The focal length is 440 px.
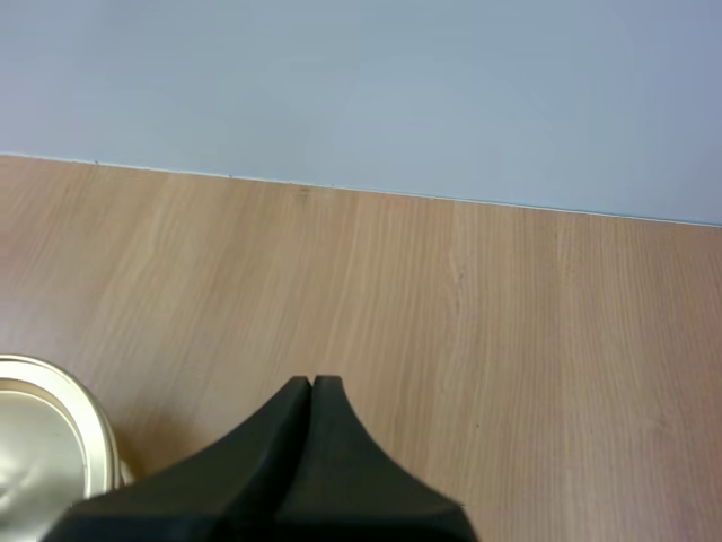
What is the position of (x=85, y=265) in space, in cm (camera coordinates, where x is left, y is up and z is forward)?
(23.2, 0.8, 36.2)

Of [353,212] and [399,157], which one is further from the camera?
[353,212]

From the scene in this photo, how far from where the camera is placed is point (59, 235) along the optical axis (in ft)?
1.243

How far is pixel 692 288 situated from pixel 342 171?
27.7 cm

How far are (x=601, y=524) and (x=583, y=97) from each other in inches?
9.88

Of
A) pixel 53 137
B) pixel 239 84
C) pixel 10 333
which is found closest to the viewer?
pixel 239 84

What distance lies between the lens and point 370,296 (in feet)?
1.080

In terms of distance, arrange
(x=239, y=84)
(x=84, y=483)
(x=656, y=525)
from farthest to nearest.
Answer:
(x=239, y=84) → (x=656, y=525) → (x=84, y=483)

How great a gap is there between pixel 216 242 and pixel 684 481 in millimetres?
362

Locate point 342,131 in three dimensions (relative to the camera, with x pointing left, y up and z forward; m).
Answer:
(0.016, 0.107, 0.324)

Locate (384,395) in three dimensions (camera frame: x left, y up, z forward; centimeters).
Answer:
(-1.4, -8.0, 29.2)

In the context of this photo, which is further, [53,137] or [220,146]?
[53,137]

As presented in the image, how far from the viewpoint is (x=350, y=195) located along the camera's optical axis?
14.84 inches

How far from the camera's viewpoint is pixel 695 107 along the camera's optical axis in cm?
25.6

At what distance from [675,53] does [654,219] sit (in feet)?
0.490

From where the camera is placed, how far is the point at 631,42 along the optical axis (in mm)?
231

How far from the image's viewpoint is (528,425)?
0.906 feet

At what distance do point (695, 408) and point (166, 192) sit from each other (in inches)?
17.21

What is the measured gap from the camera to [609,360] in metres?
0.292

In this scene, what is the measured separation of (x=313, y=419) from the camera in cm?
9.2

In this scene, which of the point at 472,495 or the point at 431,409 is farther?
the point at 431,409

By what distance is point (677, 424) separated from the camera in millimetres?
270

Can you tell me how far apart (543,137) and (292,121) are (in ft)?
0.585
